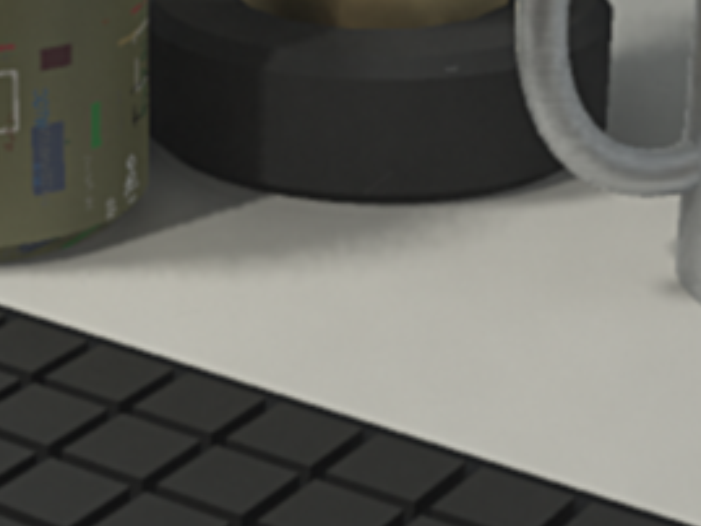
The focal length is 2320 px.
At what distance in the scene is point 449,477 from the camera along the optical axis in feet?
1.219

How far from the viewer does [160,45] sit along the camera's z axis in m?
0.535

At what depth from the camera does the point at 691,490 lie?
409 mm

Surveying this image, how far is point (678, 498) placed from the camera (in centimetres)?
40.7

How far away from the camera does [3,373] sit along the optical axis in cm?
39.9

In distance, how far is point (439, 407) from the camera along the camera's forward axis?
0.435m

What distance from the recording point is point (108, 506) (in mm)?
360
